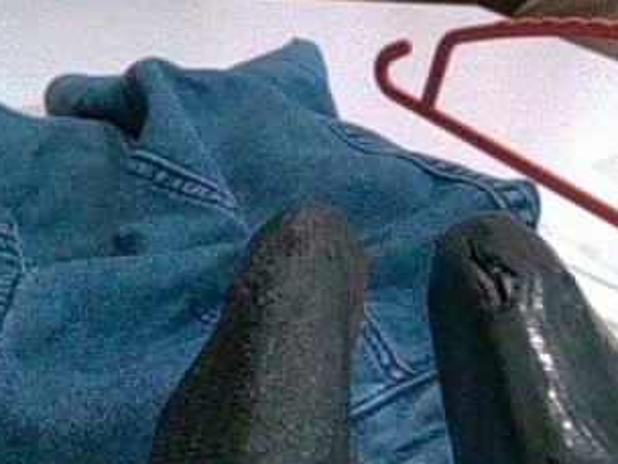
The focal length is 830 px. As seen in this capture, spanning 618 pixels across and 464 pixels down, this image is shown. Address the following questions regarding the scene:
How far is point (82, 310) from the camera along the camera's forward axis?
211 millimetres

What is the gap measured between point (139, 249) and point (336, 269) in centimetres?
19.6

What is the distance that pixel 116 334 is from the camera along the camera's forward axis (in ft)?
0.699

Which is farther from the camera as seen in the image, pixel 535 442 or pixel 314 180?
pixel 314 180

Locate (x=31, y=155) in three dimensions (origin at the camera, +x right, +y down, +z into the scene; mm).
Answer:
(-110, -30, 327)

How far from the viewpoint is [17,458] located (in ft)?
0.594

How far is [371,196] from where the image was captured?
0.974 feet

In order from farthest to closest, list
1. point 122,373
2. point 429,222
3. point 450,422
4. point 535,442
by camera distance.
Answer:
point 429,222
point 122,373
point 450,422
point 535,442

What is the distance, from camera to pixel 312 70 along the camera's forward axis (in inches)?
16.89

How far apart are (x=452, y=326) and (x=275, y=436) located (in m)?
0.028

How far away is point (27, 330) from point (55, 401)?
2.1 cm

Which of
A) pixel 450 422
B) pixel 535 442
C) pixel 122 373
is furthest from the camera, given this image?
pixel 122 373

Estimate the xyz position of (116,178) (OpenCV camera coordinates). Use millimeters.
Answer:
(-71, -20, 305)

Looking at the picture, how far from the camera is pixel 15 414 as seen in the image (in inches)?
7.20

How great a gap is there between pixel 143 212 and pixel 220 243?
0.123 feet

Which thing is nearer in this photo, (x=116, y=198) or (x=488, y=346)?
(x=488, y=346)

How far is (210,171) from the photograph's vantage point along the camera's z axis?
0.296 meters

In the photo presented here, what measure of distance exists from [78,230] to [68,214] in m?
0.011

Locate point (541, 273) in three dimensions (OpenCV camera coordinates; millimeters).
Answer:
(22, 4, 76)

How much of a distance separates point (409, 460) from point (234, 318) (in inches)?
6.92

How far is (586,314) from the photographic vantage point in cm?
7.4

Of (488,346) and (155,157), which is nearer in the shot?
(488,346)

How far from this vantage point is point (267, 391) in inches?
2.55
